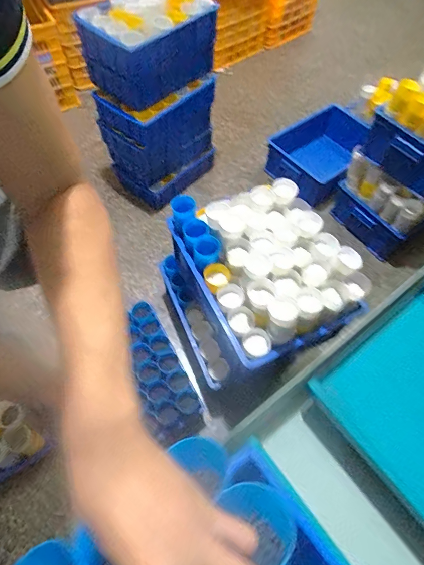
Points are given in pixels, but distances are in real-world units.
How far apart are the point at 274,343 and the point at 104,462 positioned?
58.2 centimetres

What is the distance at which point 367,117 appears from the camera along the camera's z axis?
1548 mm

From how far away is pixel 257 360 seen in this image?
0.73 m

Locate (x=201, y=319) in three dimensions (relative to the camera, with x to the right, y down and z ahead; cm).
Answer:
(-3.1, 11.1, 102.1)

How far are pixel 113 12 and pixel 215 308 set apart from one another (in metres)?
0.94

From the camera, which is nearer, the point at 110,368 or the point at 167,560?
the point at 167,560

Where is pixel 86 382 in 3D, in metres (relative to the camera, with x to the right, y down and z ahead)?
(-0.084, 0.068, 0.228)

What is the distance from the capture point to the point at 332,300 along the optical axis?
0.72m

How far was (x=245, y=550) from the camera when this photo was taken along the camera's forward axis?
0.21m

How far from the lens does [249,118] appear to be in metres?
1.85

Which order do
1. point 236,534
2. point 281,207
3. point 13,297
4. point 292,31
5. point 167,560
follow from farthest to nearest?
point 292,31
point 13,297
point 281,207
point 236,534
point 167,560

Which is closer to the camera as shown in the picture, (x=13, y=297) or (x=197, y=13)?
(x=197, y=13)

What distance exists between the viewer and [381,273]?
138.1cm

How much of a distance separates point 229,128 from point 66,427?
5.891 feet

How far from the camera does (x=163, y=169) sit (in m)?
1.40

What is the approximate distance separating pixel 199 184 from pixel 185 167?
0.19 meters

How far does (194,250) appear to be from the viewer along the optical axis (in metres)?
0.84

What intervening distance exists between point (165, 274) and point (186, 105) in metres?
0.67

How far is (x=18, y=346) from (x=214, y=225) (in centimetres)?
86.2

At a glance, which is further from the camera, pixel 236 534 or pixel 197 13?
pixel 197 13

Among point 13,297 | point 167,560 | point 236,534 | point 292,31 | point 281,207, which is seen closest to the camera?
point 167,560

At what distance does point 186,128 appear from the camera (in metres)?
1.32

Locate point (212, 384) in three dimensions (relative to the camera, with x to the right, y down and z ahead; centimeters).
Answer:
(0.3, 29.1, 95.8)
